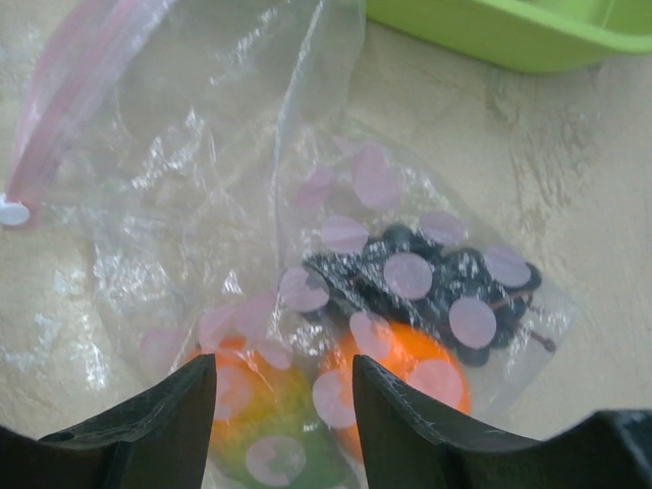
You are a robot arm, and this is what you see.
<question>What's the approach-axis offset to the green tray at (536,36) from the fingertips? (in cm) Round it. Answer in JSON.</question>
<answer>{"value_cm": 17}</answer>
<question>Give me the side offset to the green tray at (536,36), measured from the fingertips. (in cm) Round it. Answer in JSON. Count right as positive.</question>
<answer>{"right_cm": 14}</answer>
